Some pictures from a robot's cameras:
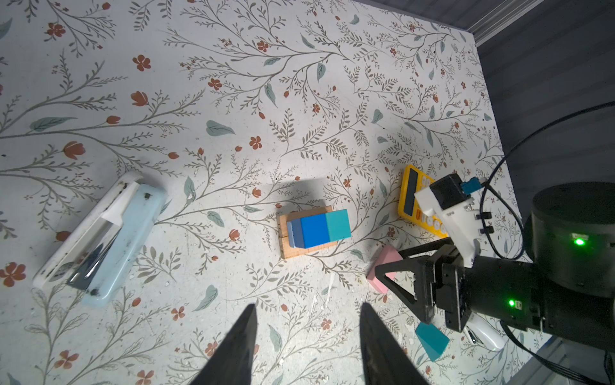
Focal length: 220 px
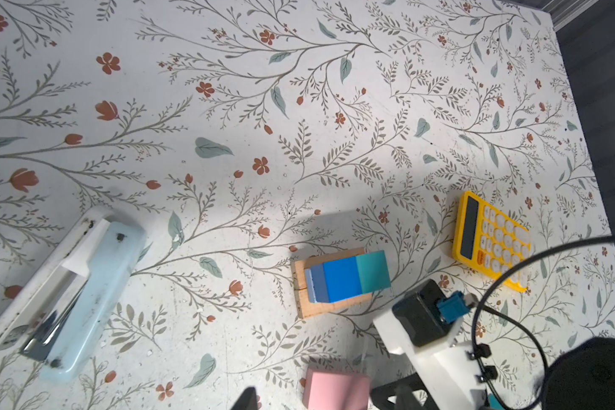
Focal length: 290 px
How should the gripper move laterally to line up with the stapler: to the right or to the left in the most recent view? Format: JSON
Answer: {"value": "left"}
